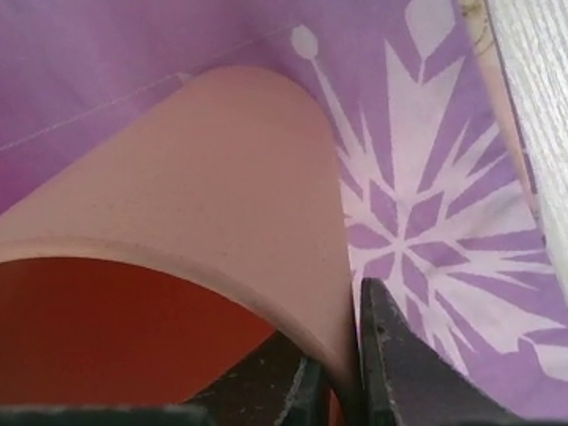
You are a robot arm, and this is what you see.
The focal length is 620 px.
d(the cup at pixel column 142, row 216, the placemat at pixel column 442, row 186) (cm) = 13.7
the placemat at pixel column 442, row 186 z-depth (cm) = 21.6
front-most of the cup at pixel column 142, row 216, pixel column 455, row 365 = cup at pixel column 142, row 216
